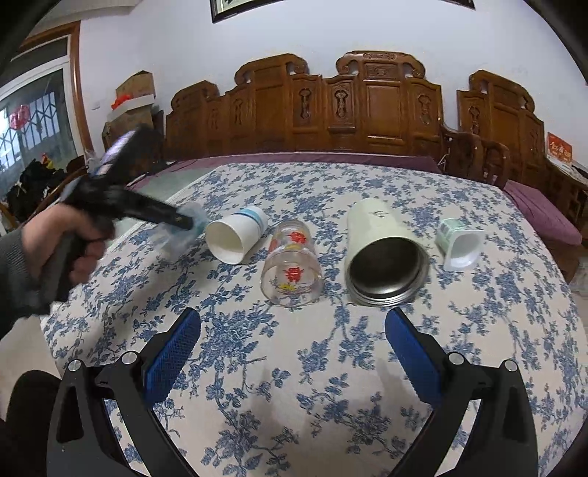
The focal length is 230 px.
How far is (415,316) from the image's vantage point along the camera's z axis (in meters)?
0.217

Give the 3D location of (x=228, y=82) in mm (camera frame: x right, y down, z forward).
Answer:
(-476, -1216, 1290)

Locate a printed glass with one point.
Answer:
(292, 270)

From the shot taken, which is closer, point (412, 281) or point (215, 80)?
point (412, 281)

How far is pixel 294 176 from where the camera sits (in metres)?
0.599

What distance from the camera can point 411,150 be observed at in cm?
105.7

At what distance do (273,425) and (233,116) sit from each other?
1678mm

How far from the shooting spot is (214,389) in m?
0.177

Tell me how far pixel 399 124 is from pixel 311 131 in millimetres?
530

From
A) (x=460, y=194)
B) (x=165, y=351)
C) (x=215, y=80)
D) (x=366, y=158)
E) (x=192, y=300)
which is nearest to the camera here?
(x=165, y=351)

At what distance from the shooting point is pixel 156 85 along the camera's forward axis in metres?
1.456

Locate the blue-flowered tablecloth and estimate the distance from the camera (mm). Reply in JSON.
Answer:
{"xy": [331, 367], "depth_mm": 189}

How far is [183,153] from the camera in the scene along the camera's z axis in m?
1.647

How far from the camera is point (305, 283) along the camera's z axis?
0.903 ft

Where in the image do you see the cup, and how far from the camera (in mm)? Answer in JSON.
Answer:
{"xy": [182, 231], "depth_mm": 286}

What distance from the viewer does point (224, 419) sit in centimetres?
15.2

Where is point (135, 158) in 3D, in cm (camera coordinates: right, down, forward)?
(-16.8, -9.4, 18.4)

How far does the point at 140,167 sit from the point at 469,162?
2111 mm

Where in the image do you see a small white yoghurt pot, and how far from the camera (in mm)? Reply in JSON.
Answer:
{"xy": [459, 244], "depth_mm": 245}

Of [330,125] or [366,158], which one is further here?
[330,125]

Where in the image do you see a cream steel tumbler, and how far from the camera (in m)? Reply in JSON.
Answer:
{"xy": [382, 262], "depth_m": 0.250}

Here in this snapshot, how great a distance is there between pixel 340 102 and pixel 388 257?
1220 millimetres
